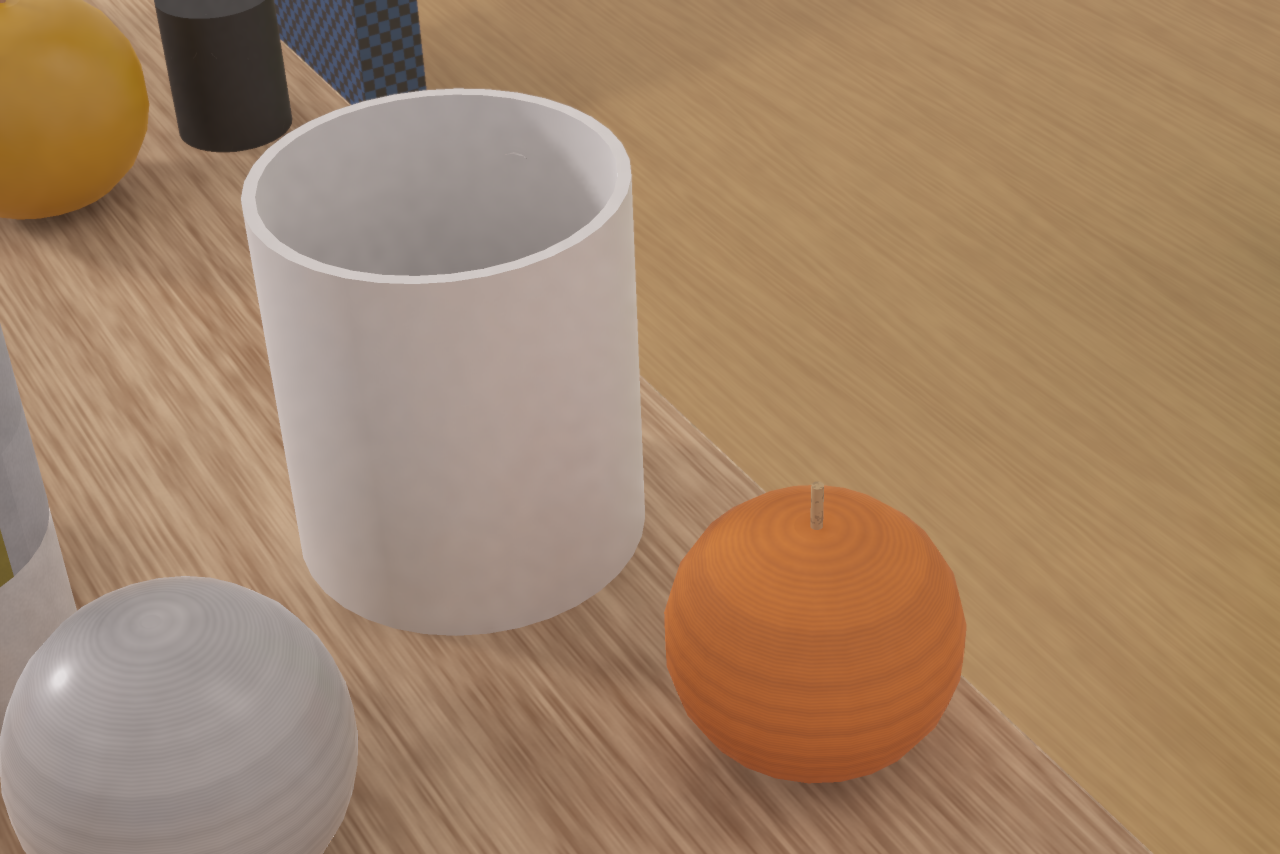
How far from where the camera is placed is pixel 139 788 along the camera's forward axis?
0.350 meters

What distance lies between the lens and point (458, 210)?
48.2 cm

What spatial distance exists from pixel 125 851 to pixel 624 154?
7.15 inches

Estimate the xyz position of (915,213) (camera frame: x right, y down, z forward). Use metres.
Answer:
(0.259, -0.201, 1.885)

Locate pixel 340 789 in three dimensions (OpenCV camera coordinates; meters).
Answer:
(-0.056, 0.068, 0.375)

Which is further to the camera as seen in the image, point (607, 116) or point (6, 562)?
point (607, 116)

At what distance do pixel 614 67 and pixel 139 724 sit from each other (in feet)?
6.068

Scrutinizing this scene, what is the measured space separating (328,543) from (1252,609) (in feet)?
3.627

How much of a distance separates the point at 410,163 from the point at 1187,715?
3.302 ft

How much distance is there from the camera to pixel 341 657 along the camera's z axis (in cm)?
45.1

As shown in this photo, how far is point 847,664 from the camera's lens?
1.250 feet

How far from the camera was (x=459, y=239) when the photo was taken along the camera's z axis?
48.7cm

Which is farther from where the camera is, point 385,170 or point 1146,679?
point 1146,679

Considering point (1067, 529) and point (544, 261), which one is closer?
point (544, 261)

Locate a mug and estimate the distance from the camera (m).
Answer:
(455, 380), 0.414 m

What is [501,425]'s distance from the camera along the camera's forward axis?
0.423 m

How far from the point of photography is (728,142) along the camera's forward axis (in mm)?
2007

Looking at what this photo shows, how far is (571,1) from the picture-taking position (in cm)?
228.4
